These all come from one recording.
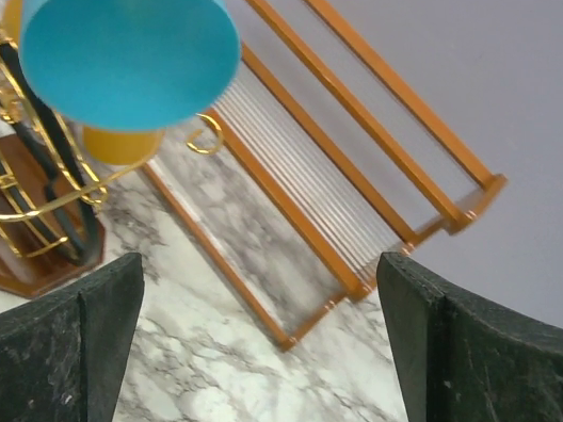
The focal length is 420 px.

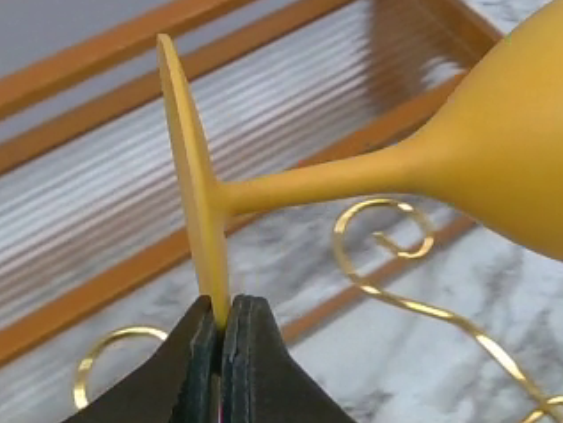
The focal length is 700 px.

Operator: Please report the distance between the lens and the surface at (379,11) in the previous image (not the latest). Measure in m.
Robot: 0.571
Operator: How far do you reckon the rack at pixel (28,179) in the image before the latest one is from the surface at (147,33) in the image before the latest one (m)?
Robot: 0.441
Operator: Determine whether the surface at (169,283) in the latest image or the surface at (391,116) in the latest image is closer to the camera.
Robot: surface at (391,116) in the latest image
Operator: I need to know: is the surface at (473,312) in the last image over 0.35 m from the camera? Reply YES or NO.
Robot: YES
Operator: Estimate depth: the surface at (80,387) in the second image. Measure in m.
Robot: 0.521
